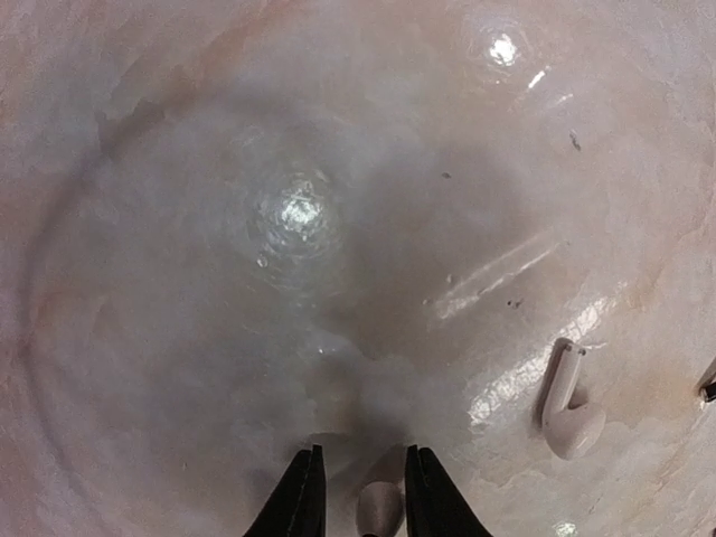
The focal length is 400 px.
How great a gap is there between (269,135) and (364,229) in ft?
0.11

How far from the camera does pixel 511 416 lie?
0.319 feet

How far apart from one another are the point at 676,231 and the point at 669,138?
28 mm

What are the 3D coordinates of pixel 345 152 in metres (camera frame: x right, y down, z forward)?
(-0.003, -0.028, 0.091)

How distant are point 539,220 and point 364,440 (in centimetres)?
7.3

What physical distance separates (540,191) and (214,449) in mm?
113

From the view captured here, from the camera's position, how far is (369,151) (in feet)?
0.30

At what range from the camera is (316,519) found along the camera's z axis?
0.263ft

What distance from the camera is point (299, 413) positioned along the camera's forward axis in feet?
0.32

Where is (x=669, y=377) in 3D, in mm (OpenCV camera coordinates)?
(99, 34, 95)

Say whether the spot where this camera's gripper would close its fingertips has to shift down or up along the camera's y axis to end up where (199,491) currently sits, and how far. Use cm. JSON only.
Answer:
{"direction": "down", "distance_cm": 1.8}

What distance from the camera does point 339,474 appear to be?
0.10 metres

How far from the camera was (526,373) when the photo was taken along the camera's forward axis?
0.10 m

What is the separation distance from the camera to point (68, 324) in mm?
98

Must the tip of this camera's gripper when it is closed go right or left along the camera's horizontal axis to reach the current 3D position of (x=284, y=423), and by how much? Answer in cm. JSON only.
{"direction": "left", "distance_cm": 2.1}

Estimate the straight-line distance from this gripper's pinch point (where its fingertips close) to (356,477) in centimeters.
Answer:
0.9

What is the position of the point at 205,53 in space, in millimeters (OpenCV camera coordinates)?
(-41, -57, 88)

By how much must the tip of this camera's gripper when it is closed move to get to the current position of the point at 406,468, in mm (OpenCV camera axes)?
(11, -1, -4)

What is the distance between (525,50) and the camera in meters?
0.09

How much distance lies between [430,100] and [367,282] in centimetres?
4.7

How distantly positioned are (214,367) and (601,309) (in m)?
0.10

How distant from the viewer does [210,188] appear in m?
0.09
